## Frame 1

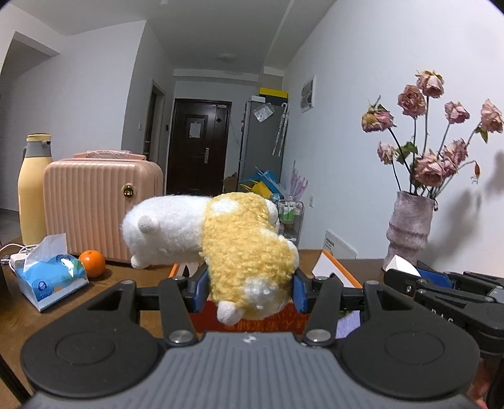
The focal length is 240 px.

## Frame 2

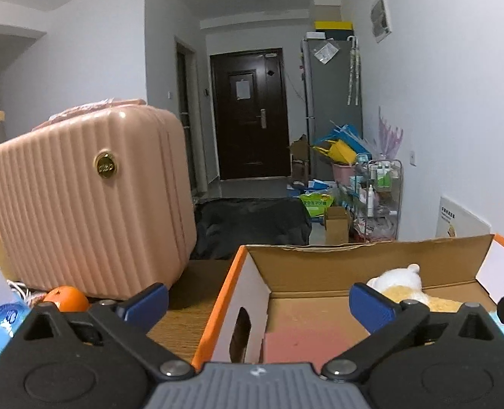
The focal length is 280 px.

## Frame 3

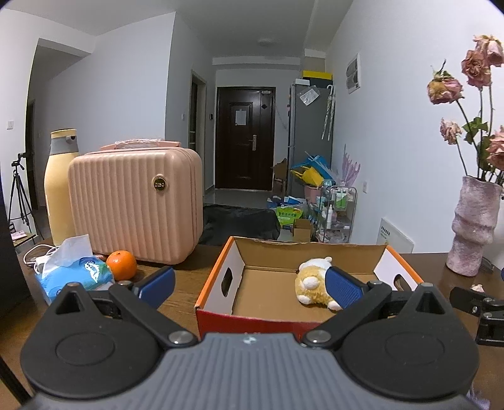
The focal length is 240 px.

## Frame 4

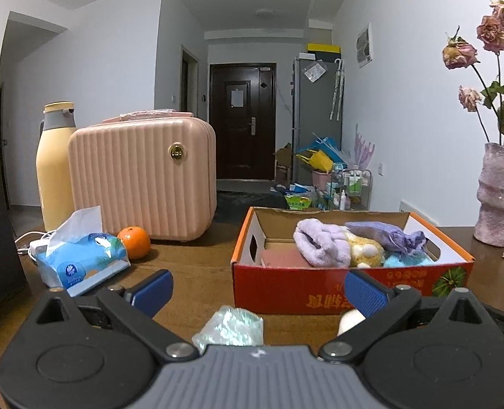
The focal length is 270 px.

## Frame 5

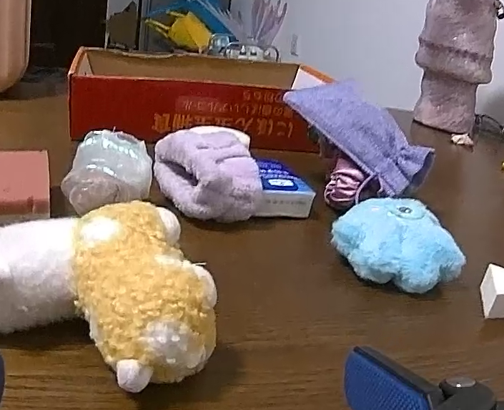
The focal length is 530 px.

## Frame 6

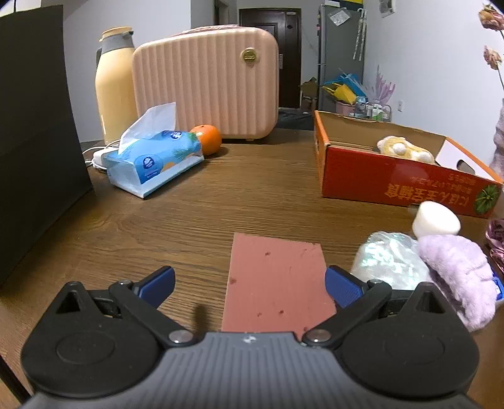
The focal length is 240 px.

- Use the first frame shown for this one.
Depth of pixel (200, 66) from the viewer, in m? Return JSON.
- {"value_m": 3.89}
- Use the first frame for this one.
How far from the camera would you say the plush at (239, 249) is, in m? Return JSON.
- {"value_m": 0.13}
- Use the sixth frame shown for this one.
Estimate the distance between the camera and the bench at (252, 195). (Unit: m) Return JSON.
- {"value_m": 0.31}
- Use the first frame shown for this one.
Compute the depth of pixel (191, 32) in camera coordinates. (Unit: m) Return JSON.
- {"value_m": 2.49}
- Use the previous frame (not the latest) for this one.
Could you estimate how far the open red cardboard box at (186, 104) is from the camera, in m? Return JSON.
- {"value_m": 0.55}
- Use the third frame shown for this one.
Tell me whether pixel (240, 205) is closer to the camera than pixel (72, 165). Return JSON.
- {"value": false}
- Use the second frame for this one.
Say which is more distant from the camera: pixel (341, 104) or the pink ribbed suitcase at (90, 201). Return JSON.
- {"value": "pixel (341, 104)"}
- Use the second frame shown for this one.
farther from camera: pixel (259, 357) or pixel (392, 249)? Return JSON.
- {"value": "pixel (392, 249)"}
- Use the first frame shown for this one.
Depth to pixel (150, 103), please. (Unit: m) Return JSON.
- {"value_m": 3.26}
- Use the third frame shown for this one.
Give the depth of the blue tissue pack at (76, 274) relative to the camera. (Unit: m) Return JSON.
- {"value_m": 0.30}
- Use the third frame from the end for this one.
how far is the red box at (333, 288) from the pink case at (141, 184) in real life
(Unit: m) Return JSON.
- {"value_m": 0.38}
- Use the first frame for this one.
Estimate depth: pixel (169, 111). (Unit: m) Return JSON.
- {"value_m": 4.23}
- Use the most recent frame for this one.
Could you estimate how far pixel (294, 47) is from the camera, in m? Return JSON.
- {"value_m": 3.69}
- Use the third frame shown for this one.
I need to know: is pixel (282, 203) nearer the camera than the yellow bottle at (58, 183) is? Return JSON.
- {"value": false}
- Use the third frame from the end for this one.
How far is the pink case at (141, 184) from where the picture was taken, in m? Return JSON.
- {"value_m": 0.47}
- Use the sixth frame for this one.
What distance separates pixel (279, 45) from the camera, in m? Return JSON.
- {"value_m": 3.70}
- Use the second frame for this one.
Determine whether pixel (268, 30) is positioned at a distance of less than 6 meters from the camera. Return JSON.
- {"value": true}
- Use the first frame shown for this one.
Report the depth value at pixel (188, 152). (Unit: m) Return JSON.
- {"value_m": 4.64}
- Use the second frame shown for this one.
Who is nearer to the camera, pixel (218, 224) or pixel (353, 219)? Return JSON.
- {"value": "pixel (218, 224)"}
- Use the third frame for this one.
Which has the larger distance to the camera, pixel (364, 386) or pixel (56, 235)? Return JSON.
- {"value": "pixel (56, 235)"}
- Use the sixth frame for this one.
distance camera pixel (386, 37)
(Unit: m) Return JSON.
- {"value_m": 1.49}
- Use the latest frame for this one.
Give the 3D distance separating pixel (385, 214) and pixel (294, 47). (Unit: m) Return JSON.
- {"value_m": 4.69}
